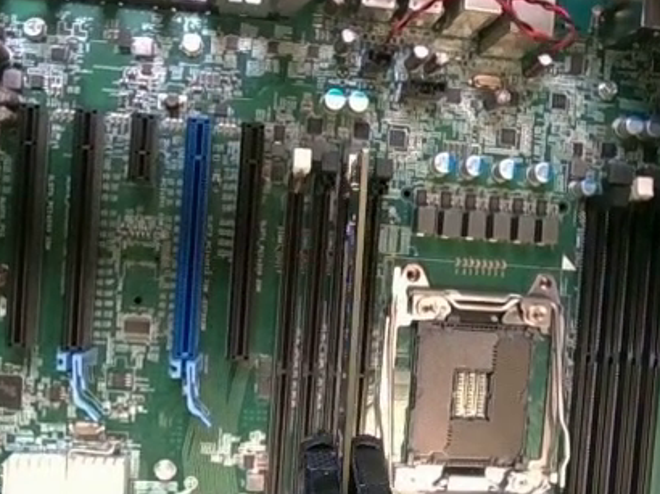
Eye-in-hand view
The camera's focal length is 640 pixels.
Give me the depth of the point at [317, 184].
10 inches
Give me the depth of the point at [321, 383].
10 inches
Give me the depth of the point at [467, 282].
10 inches
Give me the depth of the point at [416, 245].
10 inches
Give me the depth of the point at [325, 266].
10 inches
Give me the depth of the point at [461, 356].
10 inches
